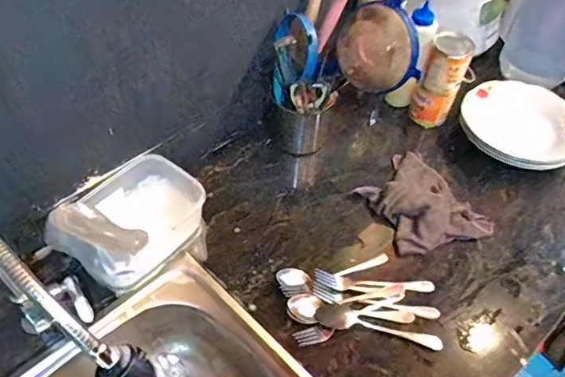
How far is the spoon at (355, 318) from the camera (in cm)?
71.1
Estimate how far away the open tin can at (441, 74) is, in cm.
91.4
